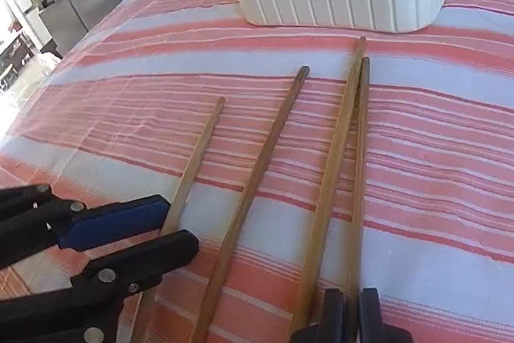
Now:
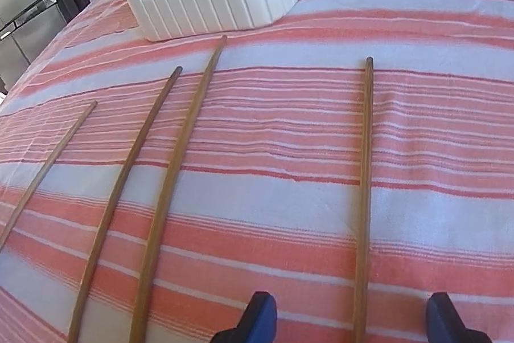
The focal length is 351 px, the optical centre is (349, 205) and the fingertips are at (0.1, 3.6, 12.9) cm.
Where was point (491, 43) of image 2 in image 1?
out of view
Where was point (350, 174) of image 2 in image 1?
out of view
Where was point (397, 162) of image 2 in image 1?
out of view
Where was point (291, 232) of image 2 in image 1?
[490, 326]
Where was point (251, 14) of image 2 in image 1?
[396, 15]
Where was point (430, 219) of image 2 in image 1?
out of view
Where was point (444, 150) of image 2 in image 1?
out of view
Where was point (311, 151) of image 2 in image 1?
[506, 222]
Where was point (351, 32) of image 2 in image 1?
out of view
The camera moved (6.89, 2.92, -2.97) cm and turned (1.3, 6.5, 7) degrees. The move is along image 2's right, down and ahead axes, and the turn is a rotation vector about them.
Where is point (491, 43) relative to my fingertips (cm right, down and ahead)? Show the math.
Same point in image 1: out of view, so can't triangulate
Depth ≈ 20.0 cm
Right of the camera ≈ 9.4 cm
Down from the camera ≈ -10.8 cm
Offset = (right, down, depth) - fingertips = (9.4, -10.8, 20.0) - (0.1, 3.6, 12.9) = (9.3, -14.4, 7.1) cm
Between the fingers? no
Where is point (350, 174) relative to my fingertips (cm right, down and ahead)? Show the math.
Same point in image 1: out of view, so can't triangulate
Depth ≈ 16.0 cm
Right of the camera = (x - centre x) × depth / focal length = (350 - 349) × 16.0 / 351 = 0.0 cm
Down from the camera = (y - centre y) × depth / focal length = (174 - 205) × 16.0 / 351 = -1.4 cm
Offset = (right, down, depth) - fingertips = (0.0, -1.4, 16.0) - (0.1, 3.6, 12.9) = (-0.1, -5.0, 3.1) cm
Between the fingers? no
